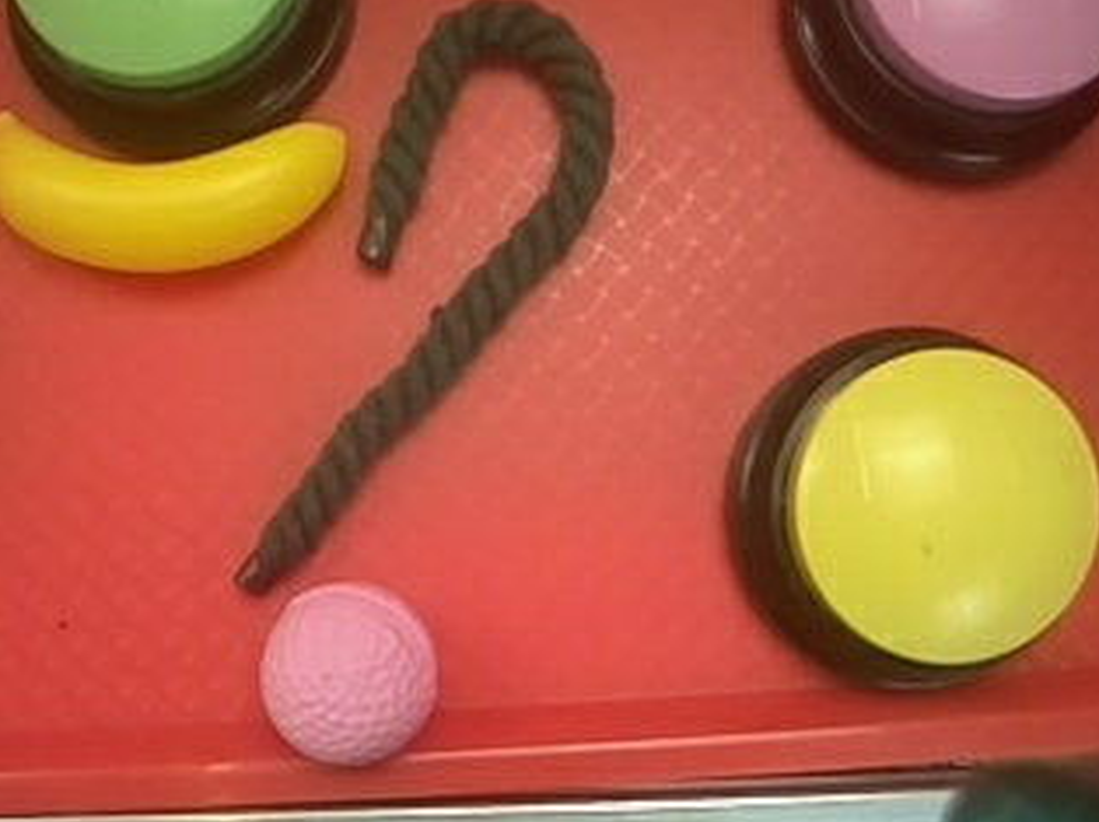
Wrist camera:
If the pink ball at (351, 669) were pushed sideways toward the image's middle, would it go right or left? Right
To centre the yellow button at (946, 505), which direction would be counterproductive to pan, left or right? Left
To swap the places of the pink ball at (351, 669) and the yellow button at (946, 505), which way in the image must the yellow button at (946, 505) move, right or left? Left
If y counts upward from the bottom of the image, does max(y of the yellow button at (946, 505), y of the pink ball at (351, 669)) equal the y of the yellow button at (946, 505)? Yes
